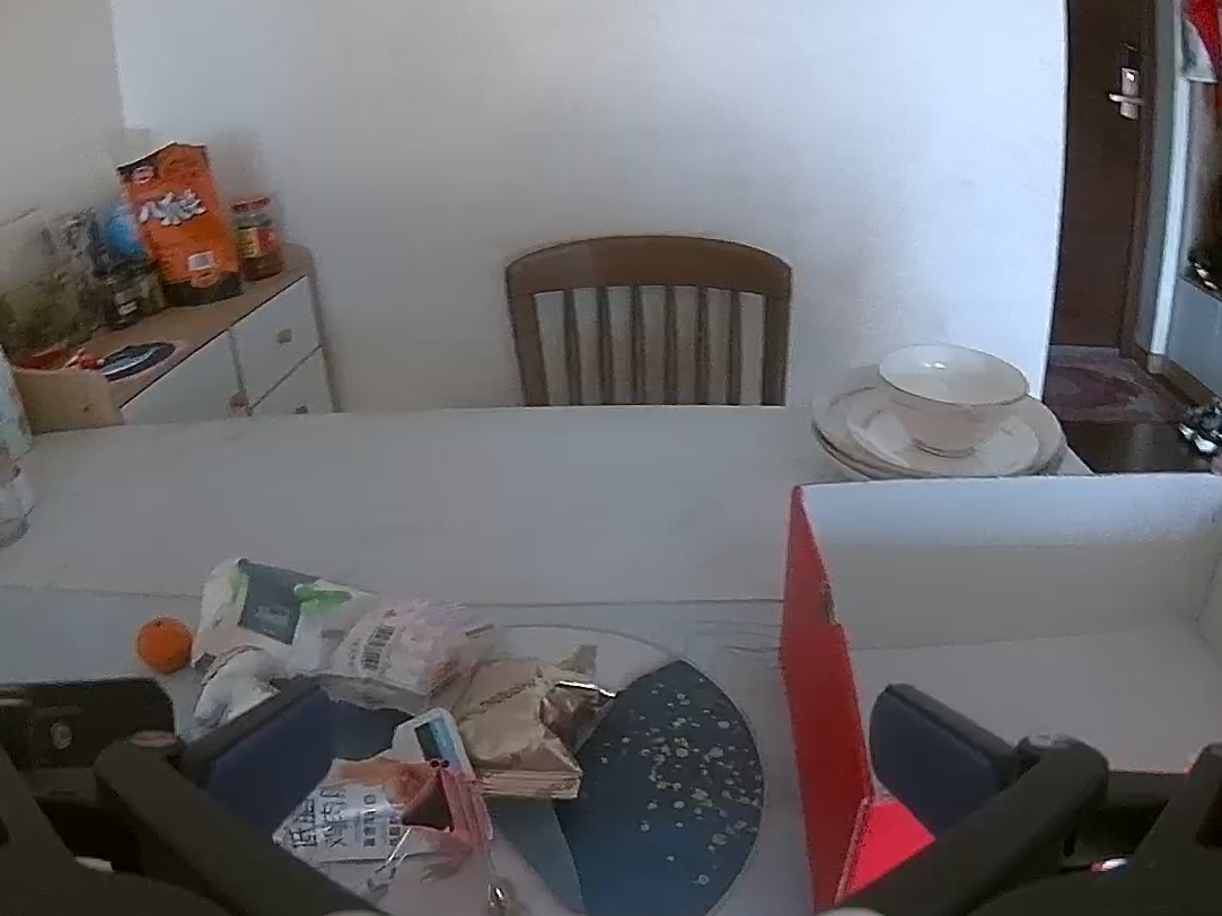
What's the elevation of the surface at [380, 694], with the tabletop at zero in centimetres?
around 2.7 centimeters
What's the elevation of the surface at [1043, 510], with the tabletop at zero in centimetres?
around 8.9 centimeters
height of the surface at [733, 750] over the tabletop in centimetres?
around 0.0 centimeters
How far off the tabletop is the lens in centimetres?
around 30.5 centimeters
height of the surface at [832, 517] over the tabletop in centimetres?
around 9.0 centimeters
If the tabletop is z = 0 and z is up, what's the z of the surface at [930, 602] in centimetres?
around 3.4 centimeters
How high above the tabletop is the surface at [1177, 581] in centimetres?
around 4.0 centimeters
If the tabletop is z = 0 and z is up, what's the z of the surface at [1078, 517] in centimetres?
around 8.5 centimeters
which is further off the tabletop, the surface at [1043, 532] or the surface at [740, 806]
the surface at [1043, 532]
